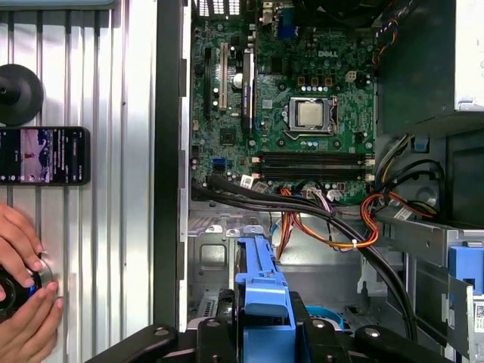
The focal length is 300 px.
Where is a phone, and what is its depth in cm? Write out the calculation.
Location: (38, 155)
Edge pixels: (45, 127), (45, 185)
Size in the image = 185 - 127 = 58 px
True size ≈ 7.8 cm
Depth = focal length * true size / size in the image = 300 * 7.8 / 58 = 40.3 cm
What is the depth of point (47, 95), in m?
0.41
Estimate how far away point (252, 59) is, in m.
0.33
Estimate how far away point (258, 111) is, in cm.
39.7
